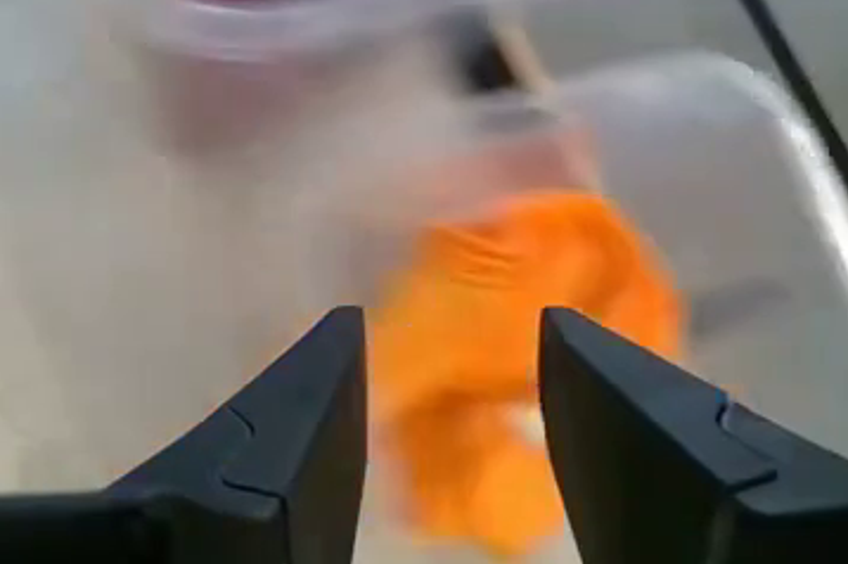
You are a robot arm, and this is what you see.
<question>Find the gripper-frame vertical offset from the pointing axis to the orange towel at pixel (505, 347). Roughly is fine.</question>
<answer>9 centimeters down</answer>
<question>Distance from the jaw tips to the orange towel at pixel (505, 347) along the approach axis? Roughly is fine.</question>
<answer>approximately 15 centimeters</answer>
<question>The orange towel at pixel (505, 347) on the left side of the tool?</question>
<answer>no</answer>
